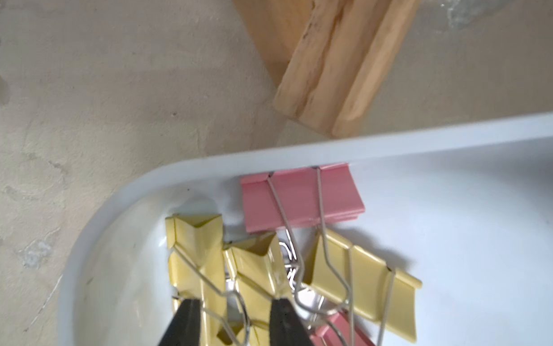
### For this image, determine the depth of the point at x=131, y=85. (in cm) No need to be exact. Number only.
14

### How far away does the pink clip seen at x=301, y=202 sit from the point where this was shot? (in cm) No need to be exact. Number only.
14

### Depth reading at the box wall seen at x=426, y=142? (in cm) No need to be exact. Number only.
8

### How distant is the box wall seen at x=426, y=142 from the pink clip seen at x=301, y=202? (in cm) No need to be exact. Number only.
6

